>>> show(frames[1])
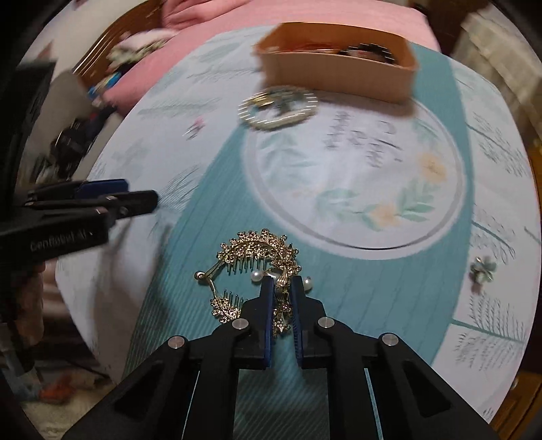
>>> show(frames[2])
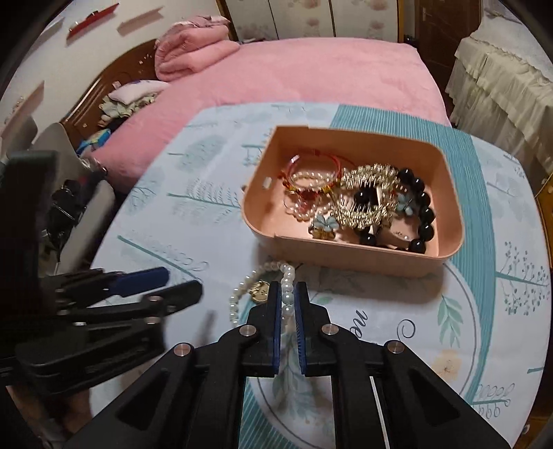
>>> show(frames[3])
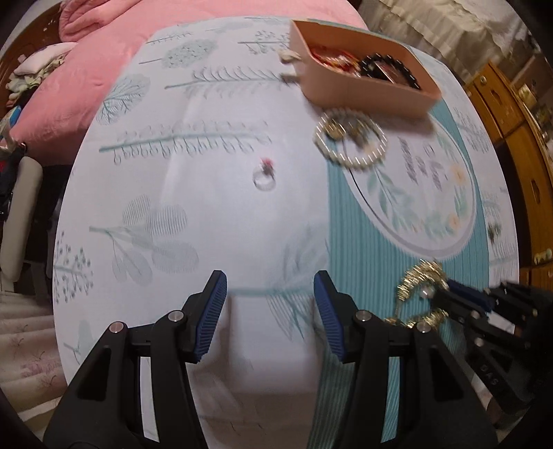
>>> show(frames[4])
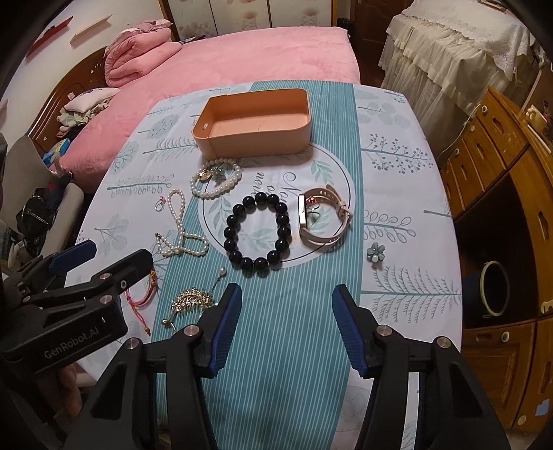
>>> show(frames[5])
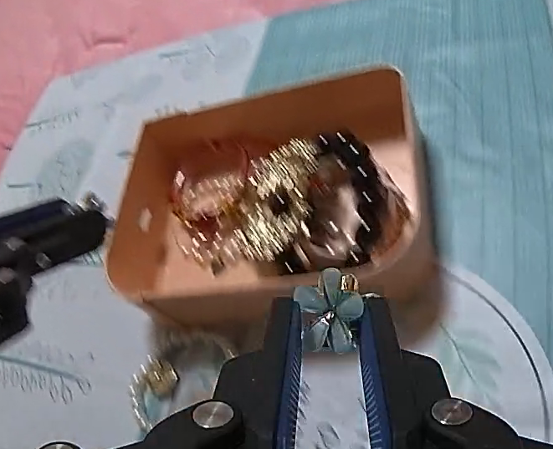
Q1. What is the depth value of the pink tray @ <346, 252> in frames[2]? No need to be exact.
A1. 14cm

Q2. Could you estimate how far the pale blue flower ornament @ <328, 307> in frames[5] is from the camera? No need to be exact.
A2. 13cm

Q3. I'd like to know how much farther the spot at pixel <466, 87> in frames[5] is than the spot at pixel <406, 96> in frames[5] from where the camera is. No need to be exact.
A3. 5cm

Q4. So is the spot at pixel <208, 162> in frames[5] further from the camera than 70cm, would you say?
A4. no

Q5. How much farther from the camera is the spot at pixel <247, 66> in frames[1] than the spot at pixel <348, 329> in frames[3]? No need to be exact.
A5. 15cm

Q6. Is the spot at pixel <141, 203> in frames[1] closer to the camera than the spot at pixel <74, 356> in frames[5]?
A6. yes

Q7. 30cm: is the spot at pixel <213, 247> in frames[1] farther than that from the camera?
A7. no

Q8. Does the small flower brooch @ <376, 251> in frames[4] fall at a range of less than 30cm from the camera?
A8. yes

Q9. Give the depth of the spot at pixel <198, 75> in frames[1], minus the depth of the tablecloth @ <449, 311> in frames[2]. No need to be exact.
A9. 11cm

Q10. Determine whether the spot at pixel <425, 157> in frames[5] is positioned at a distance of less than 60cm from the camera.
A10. yes

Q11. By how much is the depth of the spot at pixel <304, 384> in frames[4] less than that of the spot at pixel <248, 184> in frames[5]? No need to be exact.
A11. 14cm

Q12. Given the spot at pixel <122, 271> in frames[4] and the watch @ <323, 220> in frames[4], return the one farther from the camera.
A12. the watch @ <323, 220> in frames[4]

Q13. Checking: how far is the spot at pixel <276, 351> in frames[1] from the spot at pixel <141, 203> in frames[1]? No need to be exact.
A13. 14cm

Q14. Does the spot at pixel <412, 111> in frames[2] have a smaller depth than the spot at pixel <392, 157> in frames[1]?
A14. no

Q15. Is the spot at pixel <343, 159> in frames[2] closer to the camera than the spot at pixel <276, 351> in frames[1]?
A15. no

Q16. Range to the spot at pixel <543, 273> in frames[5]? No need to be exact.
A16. 22cm

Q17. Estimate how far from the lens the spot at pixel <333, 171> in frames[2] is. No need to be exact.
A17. 21cm

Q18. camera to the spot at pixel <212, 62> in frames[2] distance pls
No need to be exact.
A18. 116cm

